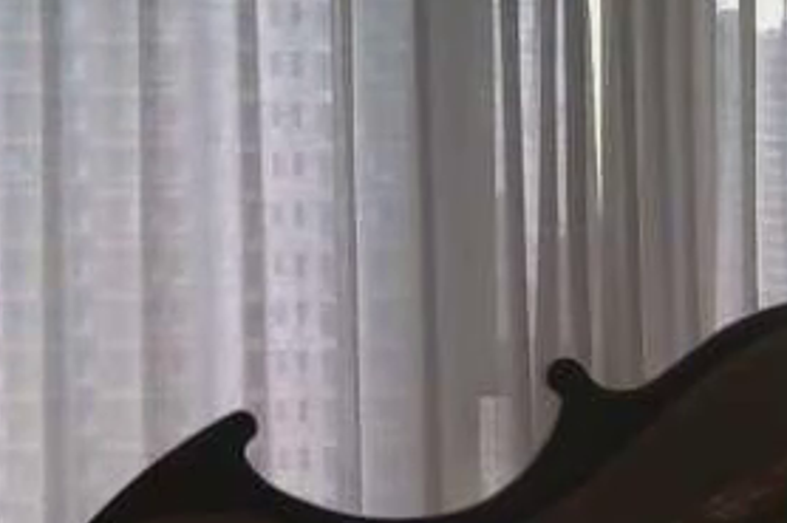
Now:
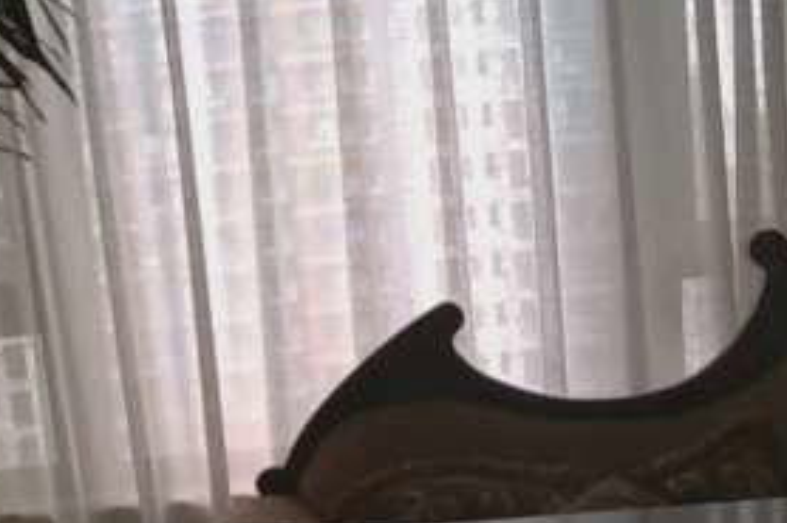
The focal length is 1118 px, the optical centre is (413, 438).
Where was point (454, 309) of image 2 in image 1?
[247, 418]
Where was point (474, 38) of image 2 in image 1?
[292, 140]
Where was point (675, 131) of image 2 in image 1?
[479, 253]
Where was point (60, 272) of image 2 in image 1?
out of view
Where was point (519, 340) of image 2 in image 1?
[318, 439]
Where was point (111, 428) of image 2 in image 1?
out of view
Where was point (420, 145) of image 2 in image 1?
[230, 239]
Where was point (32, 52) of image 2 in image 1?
out of view
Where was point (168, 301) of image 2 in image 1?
out of view
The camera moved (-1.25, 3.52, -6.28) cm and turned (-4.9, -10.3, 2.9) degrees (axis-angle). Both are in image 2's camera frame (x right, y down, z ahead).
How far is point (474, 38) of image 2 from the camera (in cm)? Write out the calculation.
Match in image 1: (292, 140)
Lens distortion: small
Corrected for the turn = (292, 140) rotated by (4.9, 10.3, -2.9) degrees = (475, 38)
Shift in x = 475 − 474 = 1 px, too small to triangulate
Depth ≈ 234.3 cm
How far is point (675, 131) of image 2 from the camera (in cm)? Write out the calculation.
Match in image 1: (479, 253)
Lens distortion: small
Corrected for the turn = (479, 253) rotated by (4.9, 10.3, -2.9) degrees = (676, 138)
Shift in y = 138 − 131 = 7 px, too small to triangulate
Depth ≈ 236.9 cm
